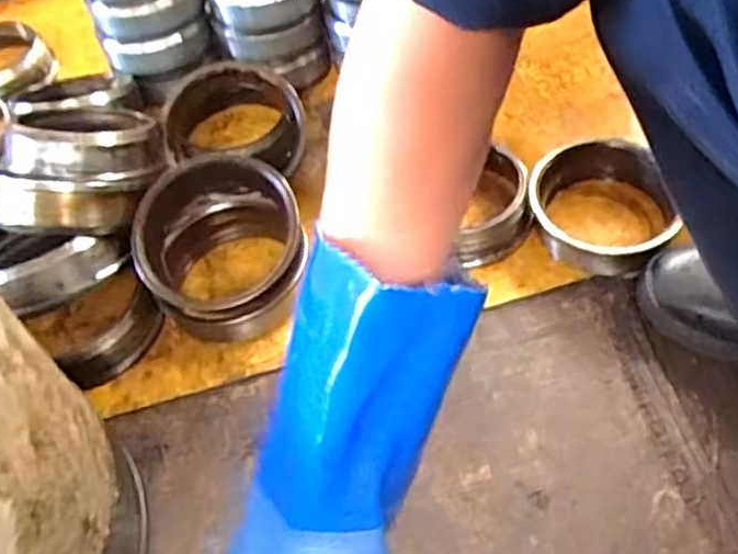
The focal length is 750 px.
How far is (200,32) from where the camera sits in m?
0.795

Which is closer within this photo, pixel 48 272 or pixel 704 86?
pixel 704 86

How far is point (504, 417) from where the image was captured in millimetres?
582

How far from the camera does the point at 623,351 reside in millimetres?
594

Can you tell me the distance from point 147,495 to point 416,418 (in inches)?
12.85

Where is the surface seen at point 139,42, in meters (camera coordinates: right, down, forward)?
(-0.243, -0.251, 0.785)

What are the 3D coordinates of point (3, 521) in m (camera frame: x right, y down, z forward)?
(-0.164, 0.108, 0.366)

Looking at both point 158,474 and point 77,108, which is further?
point 77,108

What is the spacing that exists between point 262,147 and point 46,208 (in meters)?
0.214

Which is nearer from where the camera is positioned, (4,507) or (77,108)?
(4,507)

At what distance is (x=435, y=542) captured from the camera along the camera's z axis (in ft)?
1.774

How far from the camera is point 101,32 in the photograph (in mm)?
783

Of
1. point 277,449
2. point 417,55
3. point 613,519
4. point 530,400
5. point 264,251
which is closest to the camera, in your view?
point 417,55

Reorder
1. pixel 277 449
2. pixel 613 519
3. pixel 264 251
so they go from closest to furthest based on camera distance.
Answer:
1. pixel 277 449
2. pixel 613 519
3. pixel 264 251

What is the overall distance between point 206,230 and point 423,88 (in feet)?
1.418

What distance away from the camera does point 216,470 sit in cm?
59.5

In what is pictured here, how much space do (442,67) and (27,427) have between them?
270mm

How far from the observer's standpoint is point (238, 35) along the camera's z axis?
77.2 centimetres

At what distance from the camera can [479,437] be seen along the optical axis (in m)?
0.577

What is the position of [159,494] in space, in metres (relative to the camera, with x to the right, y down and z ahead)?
(-0.153, 0.157, 0.588)

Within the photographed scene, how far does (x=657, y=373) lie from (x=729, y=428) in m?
0.063

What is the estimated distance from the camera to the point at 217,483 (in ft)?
1.932

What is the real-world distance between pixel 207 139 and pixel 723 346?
541 millimetres
